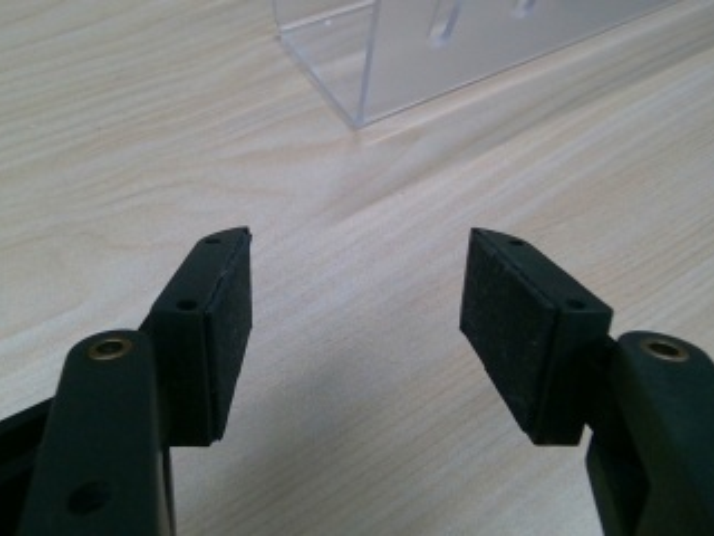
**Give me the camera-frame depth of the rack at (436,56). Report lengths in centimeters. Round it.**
17 centimeters

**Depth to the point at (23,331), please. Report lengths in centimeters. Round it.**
13 centimeters

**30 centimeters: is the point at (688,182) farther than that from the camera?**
No

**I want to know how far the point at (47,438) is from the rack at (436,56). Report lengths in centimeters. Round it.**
16 centimeters

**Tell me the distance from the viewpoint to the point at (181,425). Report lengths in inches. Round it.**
3 inches

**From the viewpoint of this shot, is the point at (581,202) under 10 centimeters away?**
No

